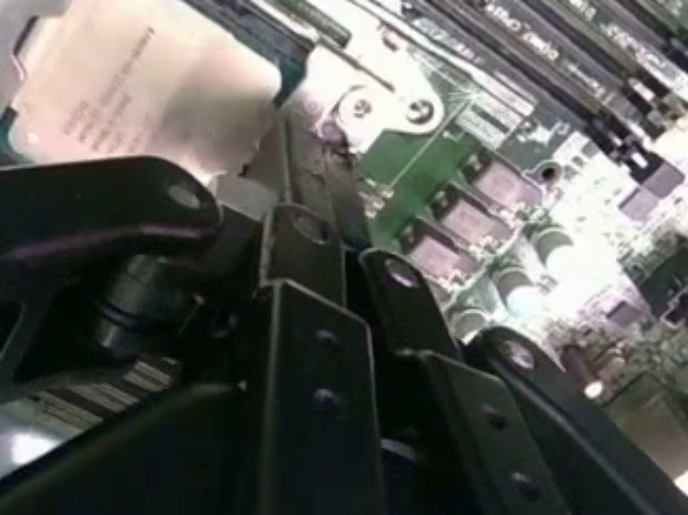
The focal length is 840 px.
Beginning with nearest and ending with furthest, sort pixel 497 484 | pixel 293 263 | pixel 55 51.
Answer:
pixel 497 484
pixel 293 263
pixel 55 51

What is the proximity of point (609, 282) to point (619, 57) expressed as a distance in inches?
2.22

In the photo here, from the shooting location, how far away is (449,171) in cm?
17.9

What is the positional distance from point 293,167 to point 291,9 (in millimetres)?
32

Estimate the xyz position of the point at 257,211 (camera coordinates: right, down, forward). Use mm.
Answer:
(-13, -7, 128)

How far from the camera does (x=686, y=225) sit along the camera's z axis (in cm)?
19.4

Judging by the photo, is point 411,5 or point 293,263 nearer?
point 293,263

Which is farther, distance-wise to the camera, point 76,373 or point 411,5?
point 411,5

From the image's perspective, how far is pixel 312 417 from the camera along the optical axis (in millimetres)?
80

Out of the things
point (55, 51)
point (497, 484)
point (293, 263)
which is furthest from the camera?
point (55, 51)

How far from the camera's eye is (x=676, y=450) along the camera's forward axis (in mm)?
197

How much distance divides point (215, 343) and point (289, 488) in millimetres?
40

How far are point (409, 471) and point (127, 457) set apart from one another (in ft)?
0.108

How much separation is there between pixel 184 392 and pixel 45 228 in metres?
0.024

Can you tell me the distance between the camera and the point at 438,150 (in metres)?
0.176

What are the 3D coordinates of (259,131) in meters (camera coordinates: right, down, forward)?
(-0.017, -0.025, 0.161)

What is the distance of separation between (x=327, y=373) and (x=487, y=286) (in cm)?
11.4

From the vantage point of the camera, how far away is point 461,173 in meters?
0.179

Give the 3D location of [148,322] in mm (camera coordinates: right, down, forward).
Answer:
(-25, 8, 106)

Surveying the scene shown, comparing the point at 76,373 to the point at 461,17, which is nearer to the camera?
the point at 76,373

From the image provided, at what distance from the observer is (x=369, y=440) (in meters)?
0.082

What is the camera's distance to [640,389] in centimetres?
21.5

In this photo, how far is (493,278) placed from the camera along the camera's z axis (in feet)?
0.642
